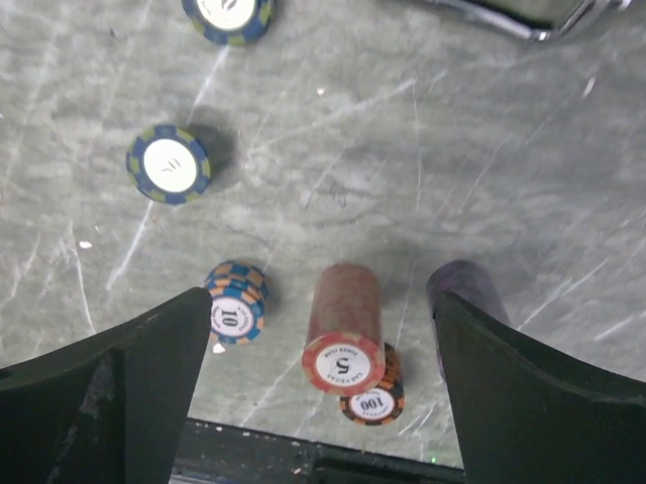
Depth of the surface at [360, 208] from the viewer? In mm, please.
244
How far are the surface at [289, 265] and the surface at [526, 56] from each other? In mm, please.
167
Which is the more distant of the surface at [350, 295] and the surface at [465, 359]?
surface at [350, 295]
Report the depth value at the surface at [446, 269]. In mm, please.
250
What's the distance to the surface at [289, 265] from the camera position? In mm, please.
265
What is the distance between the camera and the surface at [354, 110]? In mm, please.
220
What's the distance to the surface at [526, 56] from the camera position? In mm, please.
201
